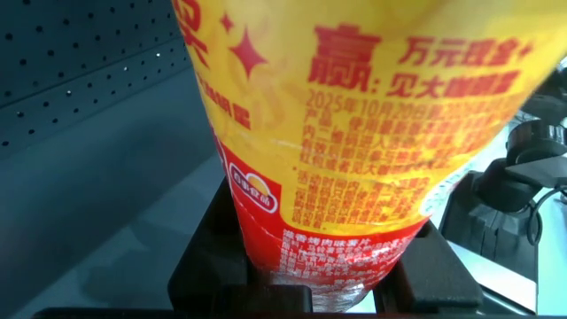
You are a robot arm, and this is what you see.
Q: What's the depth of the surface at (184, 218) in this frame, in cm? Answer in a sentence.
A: The estimated depth of the surface at (184, 218) from the camera is 30.5 cm.
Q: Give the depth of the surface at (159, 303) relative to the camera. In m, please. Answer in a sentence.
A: The depth of the surface at (159, 303) is 0.250 m.
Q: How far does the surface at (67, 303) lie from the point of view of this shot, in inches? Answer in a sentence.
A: From the lens, the surface at (67, 303) is about 9.2 in away.
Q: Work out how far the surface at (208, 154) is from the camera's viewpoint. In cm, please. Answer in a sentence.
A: The surface at (208, 154) lies at roughly 36.9 cm from the camera.
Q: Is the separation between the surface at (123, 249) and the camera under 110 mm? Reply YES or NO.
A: NO
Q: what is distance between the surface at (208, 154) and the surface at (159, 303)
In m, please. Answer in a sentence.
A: The distance from the surface at (208, 154) to the surface at (159, 303) is 0.179 m.
